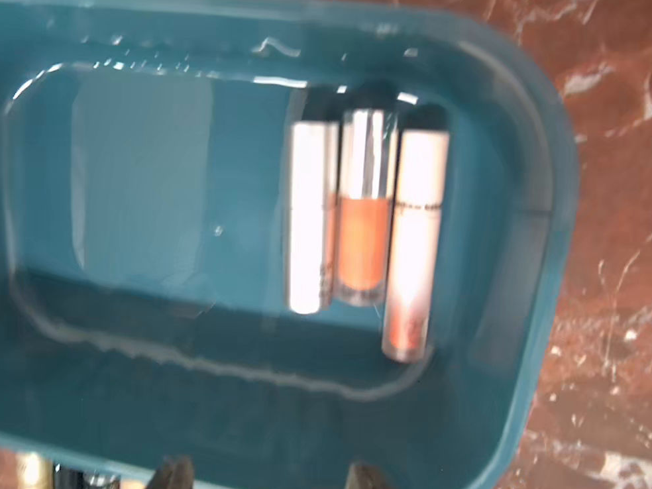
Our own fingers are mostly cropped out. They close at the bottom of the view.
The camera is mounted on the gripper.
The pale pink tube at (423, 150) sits 128 mm from the gripper's fingertips.
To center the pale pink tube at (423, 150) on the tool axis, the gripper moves 60 mm to the right and 35 mm up.
